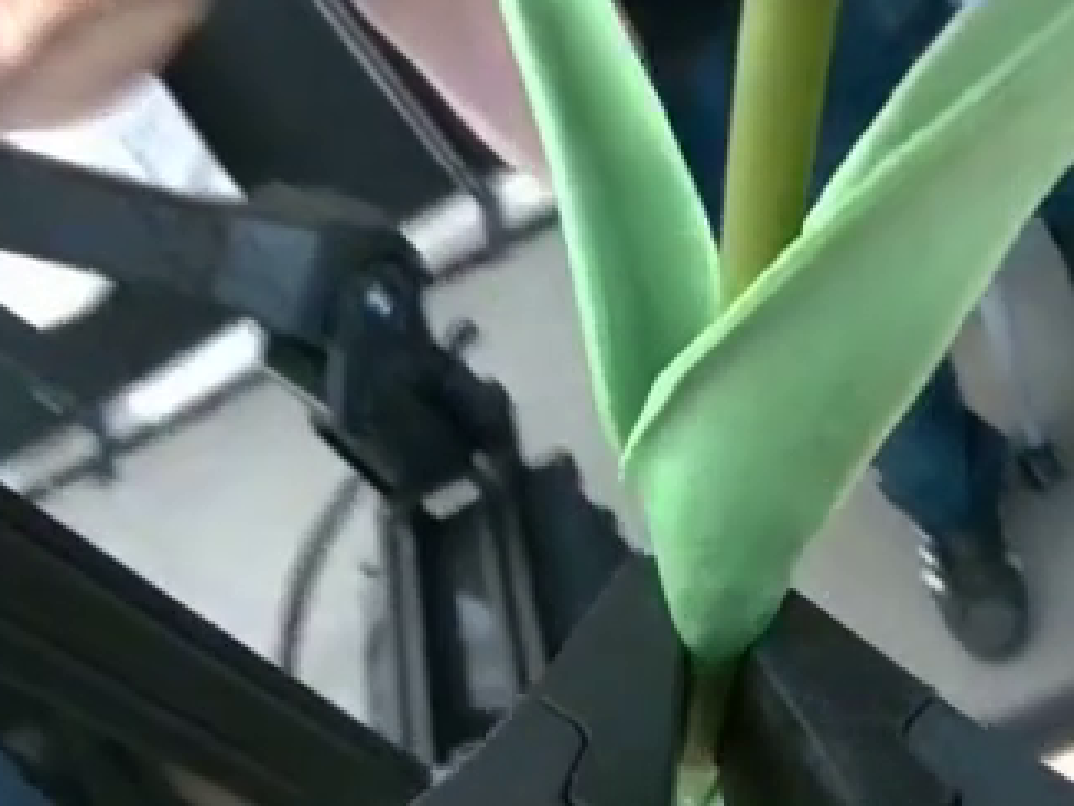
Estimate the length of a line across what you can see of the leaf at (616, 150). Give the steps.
True size ≈ 1.1 cm
Endpoints: (550, 166), (672, 137)
Apparent size = √((672 - 550)² + (166 - 137)²) = 125 px
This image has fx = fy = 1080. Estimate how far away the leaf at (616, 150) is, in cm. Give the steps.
Distance from the camera = focal length · true size / apparent size = 1080 · 1.1 / 125 = 9.5 cm
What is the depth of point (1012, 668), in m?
1.269
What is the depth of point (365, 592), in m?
0.500
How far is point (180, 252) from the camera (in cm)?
43.6
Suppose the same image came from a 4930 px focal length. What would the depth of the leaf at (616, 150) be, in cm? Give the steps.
Distance from the camera = focal length · true size / apparent size = 4930 · 1.1 / 125 = 43.4 cm
